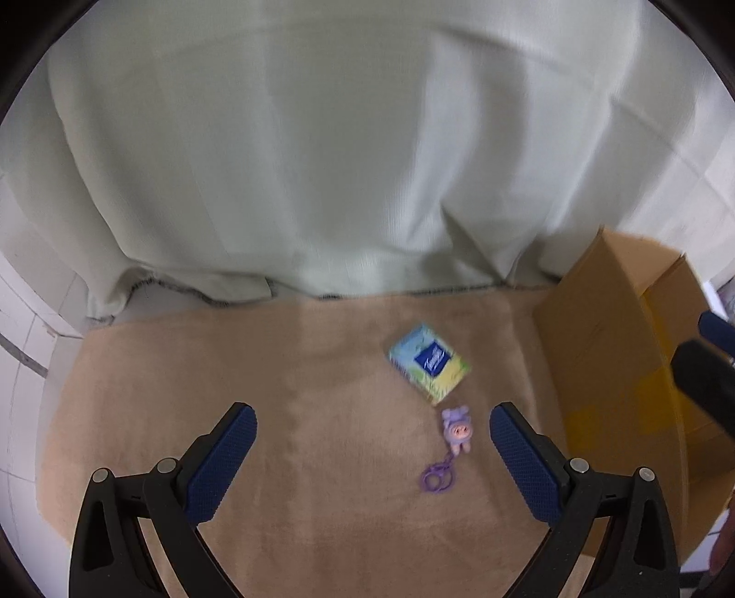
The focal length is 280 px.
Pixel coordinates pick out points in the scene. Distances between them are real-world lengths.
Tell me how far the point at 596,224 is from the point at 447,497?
13.41 inches

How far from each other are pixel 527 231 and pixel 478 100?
0.582ft

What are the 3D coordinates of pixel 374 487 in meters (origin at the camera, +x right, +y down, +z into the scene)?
(0.006, 0.139, 0.206)

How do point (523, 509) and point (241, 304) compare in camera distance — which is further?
point (241, 304)

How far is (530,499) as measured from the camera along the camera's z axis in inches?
2.53

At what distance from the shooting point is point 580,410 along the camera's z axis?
0.691ft

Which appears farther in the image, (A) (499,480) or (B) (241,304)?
(B) (241,304)

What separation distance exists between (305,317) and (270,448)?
0.438ft

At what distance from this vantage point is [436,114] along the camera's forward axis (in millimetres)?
149

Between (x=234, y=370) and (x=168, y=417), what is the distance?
9.2 cm

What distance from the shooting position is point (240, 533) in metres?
0.17

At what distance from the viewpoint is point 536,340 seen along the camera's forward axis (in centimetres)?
27.7

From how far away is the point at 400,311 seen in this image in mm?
288

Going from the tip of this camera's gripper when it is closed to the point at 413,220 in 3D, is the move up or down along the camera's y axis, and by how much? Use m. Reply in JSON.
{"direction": "up", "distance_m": 0.126}

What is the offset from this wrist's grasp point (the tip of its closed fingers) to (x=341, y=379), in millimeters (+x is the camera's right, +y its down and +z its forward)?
(-23, 20, 122)

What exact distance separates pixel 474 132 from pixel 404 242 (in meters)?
0.13

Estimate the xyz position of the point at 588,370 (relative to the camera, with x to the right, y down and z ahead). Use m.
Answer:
(0.212, 0.049, 0.207)

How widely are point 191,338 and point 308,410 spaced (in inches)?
6.10

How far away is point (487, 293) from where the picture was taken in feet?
1.00

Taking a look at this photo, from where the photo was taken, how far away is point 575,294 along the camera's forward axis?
0.23 metres

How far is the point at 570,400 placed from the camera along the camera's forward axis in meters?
0.23

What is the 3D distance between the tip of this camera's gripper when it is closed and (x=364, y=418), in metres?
0.12

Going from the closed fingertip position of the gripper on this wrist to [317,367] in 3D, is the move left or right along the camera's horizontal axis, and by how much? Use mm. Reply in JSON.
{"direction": "left", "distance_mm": 46}

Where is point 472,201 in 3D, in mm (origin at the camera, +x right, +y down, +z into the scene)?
(101, -114, 242)
